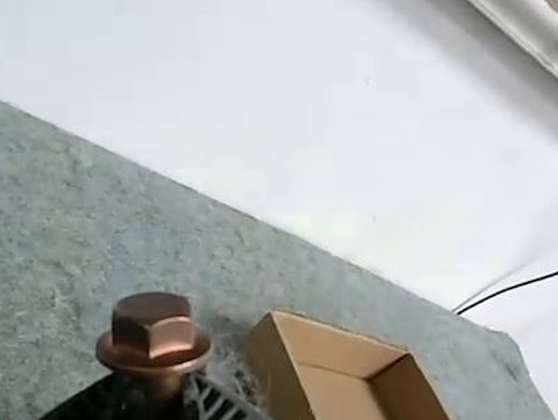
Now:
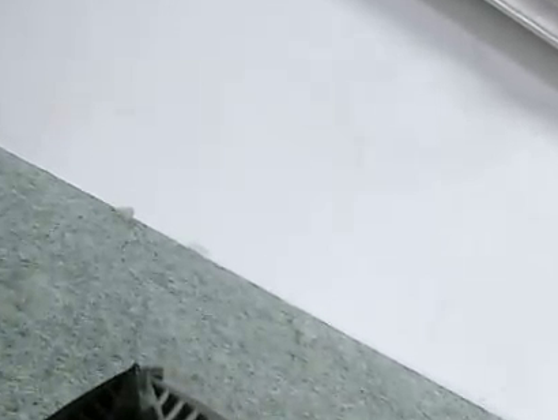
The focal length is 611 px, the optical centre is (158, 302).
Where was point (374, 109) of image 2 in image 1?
out of view
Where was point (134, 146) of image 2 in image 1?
out of view
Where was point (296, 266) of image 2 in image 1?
[68, 92]
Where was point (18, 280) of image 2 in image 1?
out of view
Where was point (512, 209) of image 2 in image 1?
[263, 23]
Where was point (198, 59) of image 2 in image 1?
out of view
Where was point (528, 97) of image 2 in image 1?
out of view
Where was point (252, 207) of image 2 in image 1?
[12, 29]
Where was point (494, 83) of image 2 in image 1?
out of view
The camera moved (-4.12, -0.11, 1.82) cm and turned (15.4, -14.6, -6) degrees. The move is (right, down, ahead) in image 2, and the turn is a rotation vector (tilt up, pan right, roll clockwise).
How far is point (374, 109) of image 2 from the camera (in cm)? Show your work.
In image 1: out of view, so can't triangulate
Depth by eye: about 41.1 cm
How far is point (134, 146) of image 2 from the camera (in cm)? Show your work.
In image 1: out of view, so can't triangulate
Depth by eye: about 44.2 cm
